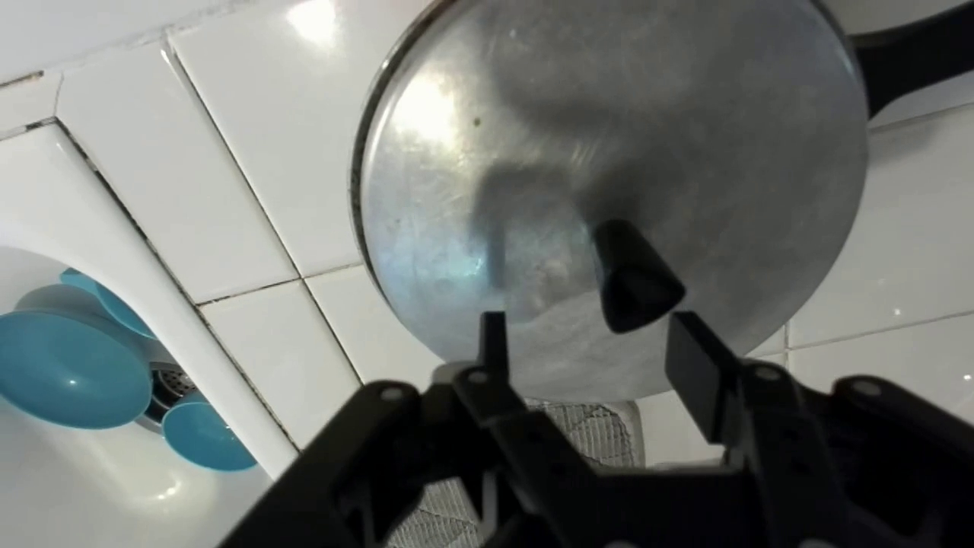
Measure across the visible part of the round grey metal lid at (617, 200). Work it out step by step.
Physical span ≈ 15.1 cm
Opposite edges: (353, 200), (858, 200)
Span in the image = 858 - 353 = 505 px
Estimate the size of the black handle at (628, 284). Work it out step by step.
Physical span ≈ 3.0 cm
Opposite edges: (593, 239), (656, 319)
Span in the image = sqrt((656 - 593)^2 + (319 - 239)^2) = 102 px
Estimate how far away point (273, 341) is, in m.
0.28
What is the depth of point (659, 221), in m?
0.16
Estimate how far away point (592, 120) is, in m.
0.15
